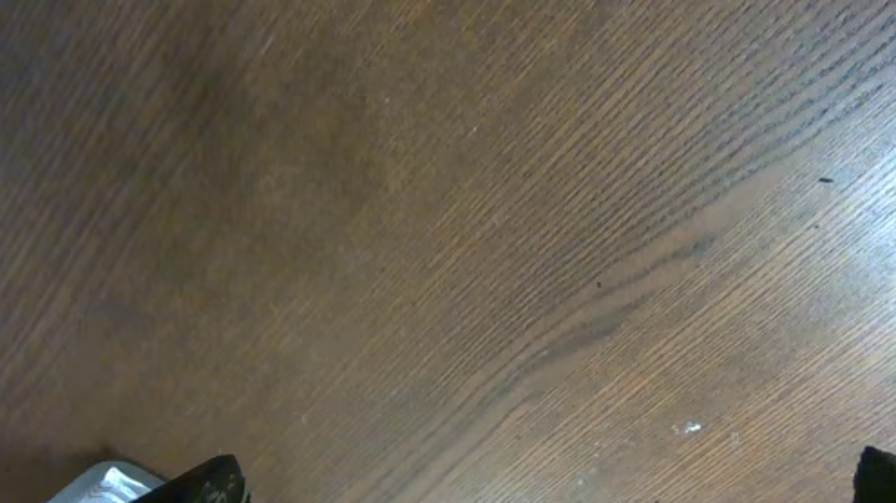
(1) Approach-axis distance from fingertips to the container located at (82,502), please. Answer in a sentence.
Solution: The fingertips would draw even with the container located at (82,502) after a forward move of 11.5 centimetres.
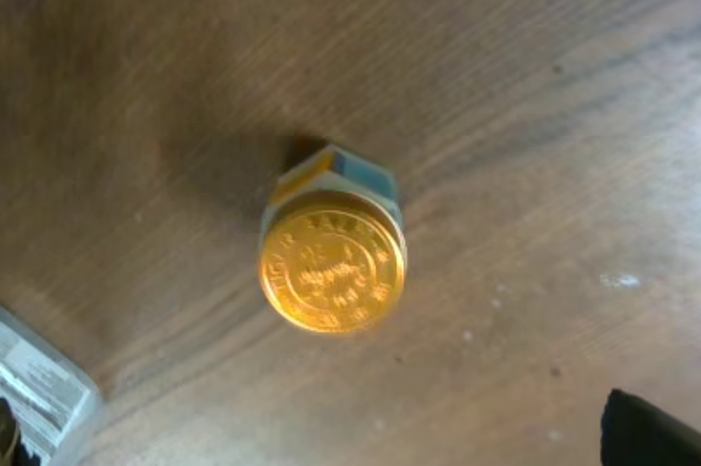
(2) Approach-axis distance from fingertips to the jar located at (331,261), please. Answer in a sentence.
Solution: The fingertips would draw even with the jar located at (331,261) after a forward move of 5.9 centimetres.
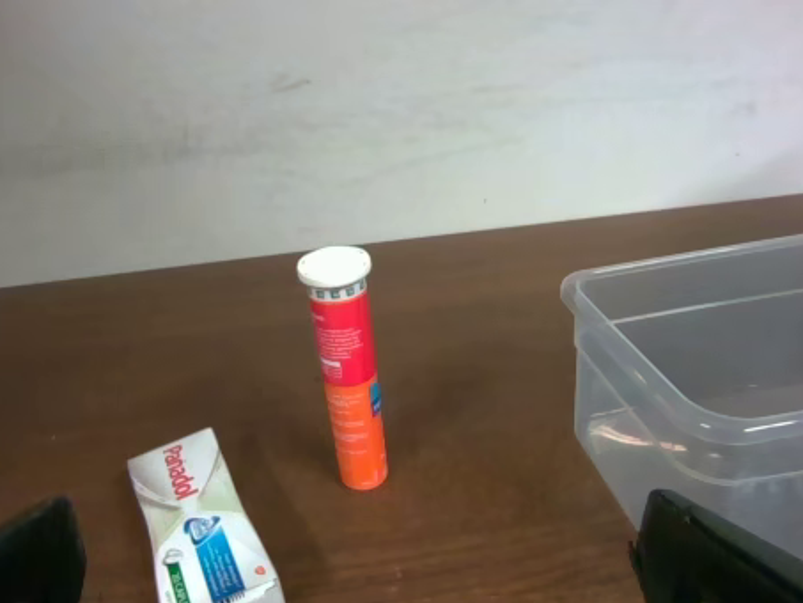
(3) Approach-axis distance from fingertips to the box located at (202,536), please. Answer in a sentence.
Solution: The fingertips would draw even with the box located at (202,536) after a forward move of 12.4 centimetres.
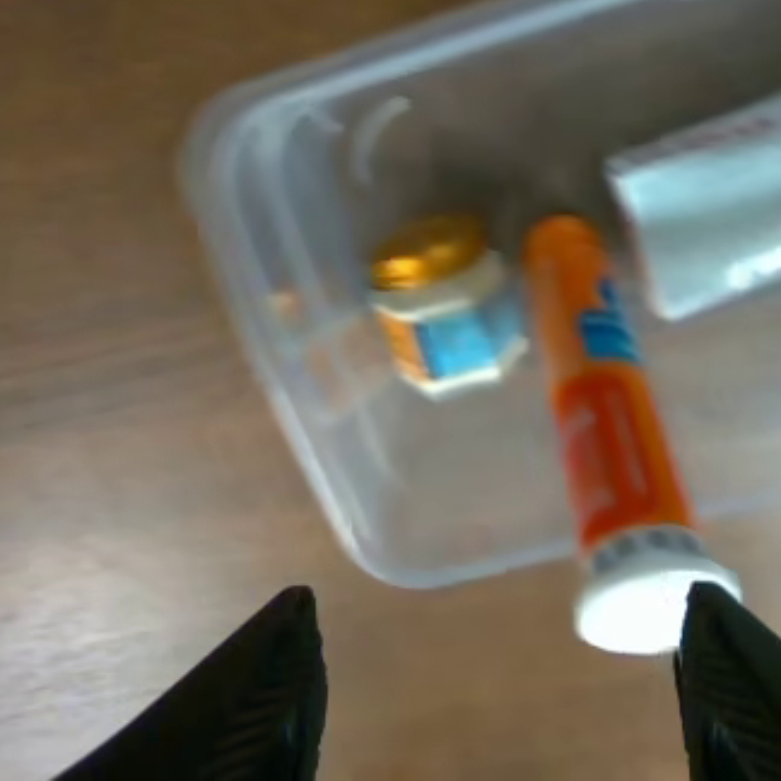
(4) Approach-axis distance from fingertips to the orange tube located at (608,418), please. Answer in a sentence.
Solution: The fingertips would draw even with the orange tube located at (608,418) after a forward move of 9.5 centimetres.
